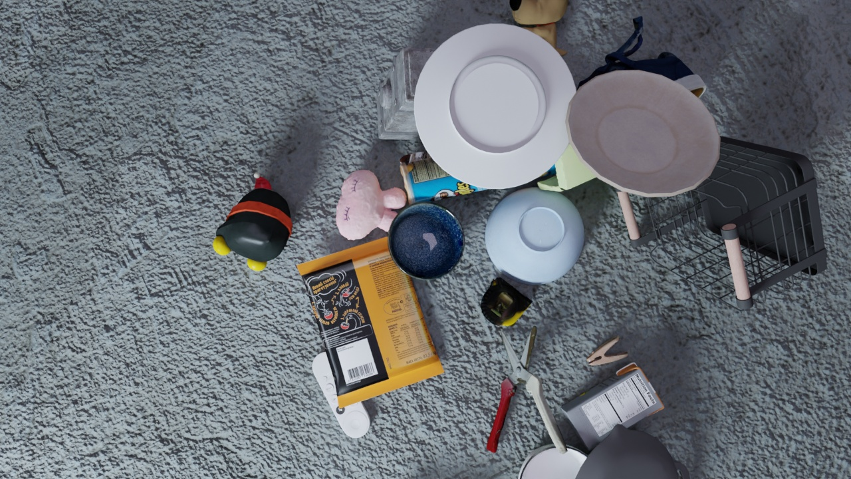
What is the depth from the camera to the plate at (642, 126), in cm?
75.6
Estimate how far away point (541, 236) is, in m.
0.857
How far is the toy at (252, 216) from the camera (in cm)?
90.7
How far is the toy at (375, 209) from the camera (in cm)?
92.4
